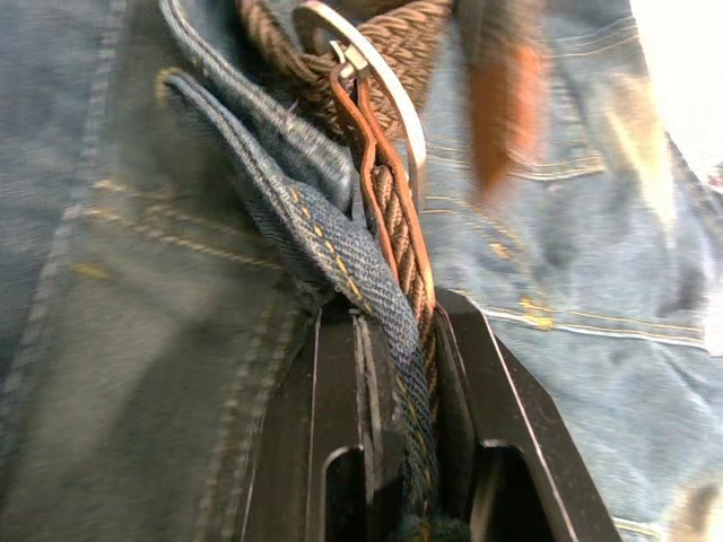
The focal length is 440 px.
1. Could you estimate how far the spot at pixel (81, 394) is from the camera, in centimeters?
11.3 centimeters
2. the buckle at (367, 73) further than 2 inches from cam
yes
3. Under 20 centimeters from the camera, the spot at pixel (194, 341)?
yes
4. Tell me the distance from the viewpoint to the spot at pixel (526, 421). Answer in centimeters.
6.1 centimeters
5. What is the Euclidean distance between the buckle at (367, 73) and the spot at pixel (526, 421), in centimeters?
7.6 centimeters
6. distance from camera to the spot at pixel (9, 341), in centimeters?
11.1 centimeters
